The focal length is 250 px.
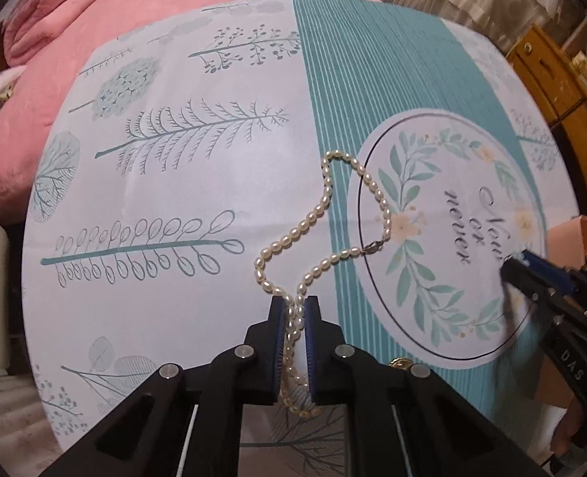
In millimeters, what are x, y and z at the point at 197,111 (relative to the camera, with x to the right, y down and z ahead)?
(-72, -95, 158)

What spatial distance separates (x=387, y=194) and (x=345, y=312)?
0.077 meters

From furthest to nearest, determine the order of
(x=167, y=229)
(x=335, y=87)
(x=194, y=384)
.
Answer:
(x=335, y=87), (x=167, y=229), (x=194, y=384)

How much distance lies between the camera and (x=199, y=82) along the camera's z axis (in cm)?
16.5

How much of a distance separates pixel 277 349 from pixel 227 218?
0.084m

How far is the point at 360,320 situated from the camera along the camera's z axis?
0.427 ft

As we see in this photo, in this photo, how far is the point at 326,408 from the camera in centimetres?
11.9

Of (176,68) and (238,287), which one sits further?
(176,68)

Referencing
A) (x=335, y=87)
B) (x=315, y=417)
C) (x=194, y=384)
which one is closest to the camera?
(x=194, y=384)

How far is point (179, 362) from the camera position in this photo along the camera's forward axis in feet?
0.401

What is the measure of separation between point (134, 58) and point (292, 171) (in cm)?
24.2

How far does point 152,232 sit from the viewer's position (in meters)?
0.138

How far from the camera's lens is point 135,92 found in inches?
6.47

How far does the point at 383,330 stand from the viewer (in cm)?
12.9

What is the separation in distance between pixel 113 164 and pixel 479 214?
0.924ft

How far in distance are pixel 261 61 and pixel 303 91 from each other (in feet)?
0.177

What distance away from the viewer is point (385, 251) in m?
0.139

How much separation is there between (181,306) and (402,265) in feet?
0.433

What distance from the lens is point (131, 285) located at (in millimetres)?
130

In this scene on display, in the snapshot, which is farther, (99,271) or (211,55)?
(211,55)

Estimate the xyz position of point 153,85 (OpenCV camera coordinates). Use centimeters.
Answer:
(-12.7, -13.7, 16.5)

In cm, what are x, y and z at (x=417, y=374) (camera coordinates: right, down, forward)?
(3.9, 4.3, 6.3)
